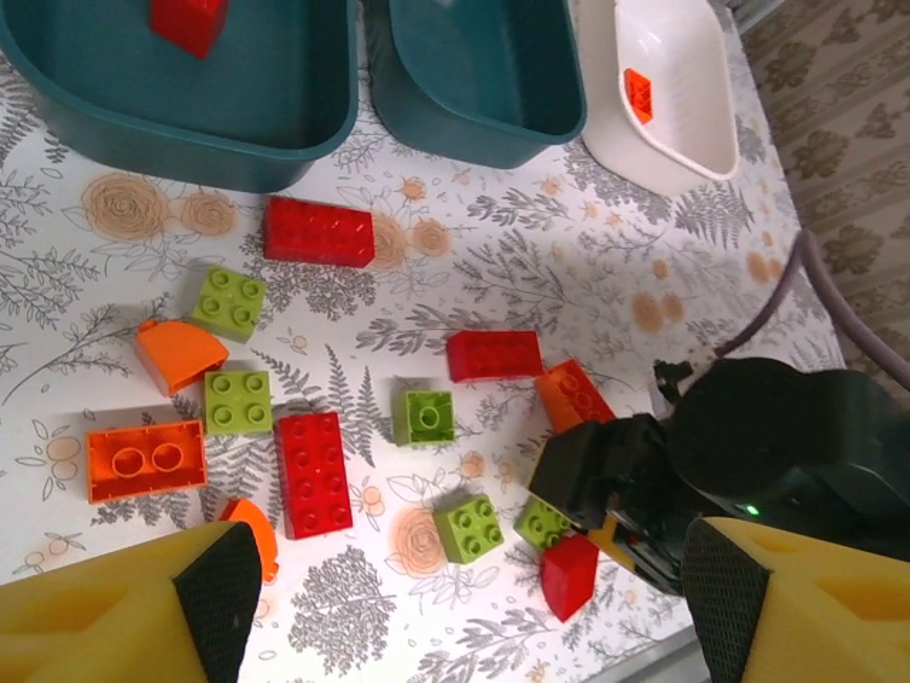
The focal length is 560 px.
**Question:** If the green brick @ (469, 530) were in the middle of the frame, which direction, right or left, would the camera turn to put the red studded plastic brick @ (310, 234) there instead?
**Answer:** Left

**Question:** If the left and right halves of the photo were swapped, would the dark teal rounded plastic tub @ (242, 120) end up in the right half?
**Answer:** Yes

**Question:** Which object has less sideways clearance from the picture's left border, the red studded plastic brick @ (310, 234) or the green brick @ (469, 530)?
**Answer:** The red studded plastic brick

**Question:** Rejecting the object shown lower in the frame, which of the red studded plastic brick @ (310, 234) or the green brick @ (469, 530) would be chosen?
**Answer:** The red studded plastic brick

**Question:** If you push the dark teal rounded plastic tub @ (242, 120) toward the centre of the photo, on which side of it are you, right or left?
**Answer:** Left

